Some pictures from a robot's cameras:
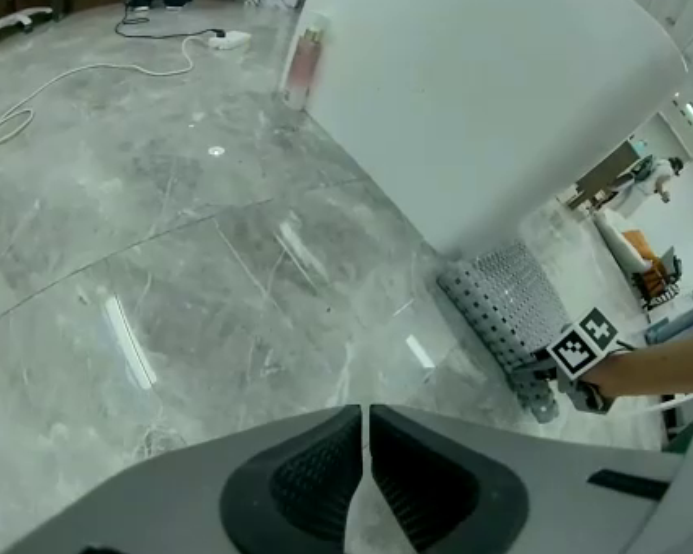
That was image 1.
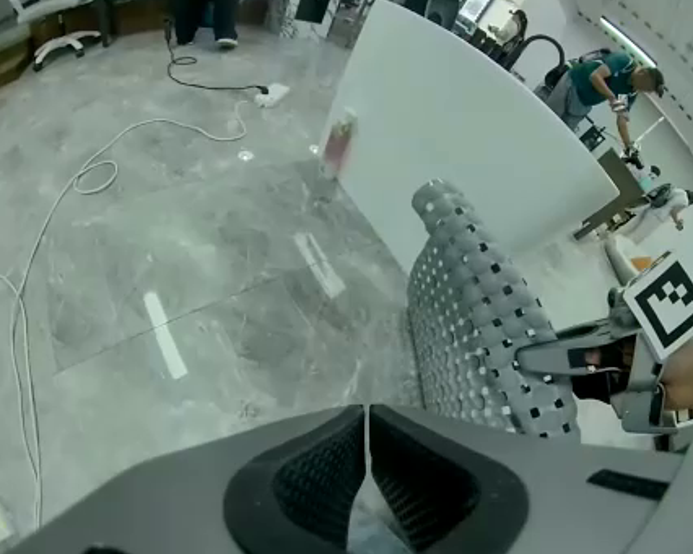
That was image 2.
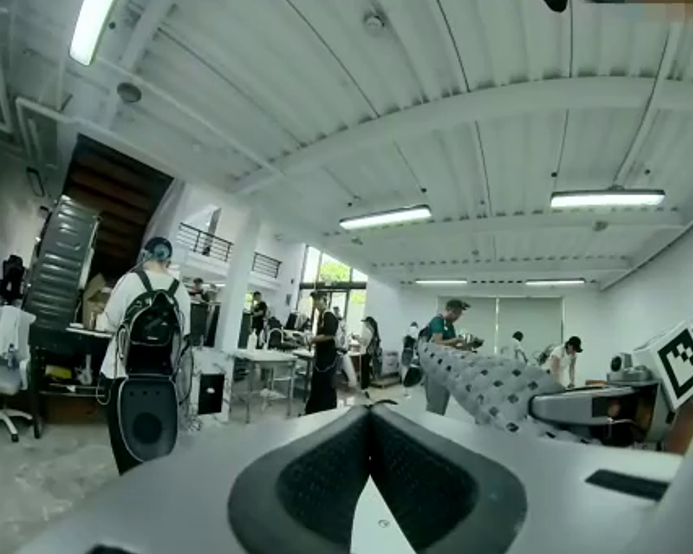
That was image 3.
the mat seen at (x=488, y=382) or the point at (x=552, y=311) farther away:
The point at (x=552, y=311).
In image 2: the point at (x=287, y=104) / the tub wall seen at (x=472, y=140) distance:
94 cm.
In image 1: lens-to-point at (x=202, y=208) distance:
37 cm.
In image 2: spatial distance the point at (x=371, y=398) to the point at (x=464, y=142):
64 cm.
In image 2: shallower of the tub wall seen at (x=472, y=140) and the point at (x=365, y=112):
The tub wall seen at (x=472, y=140).
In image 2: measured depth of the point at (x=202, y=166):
71 cm.
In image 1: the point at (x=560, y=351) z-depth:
28 cm.
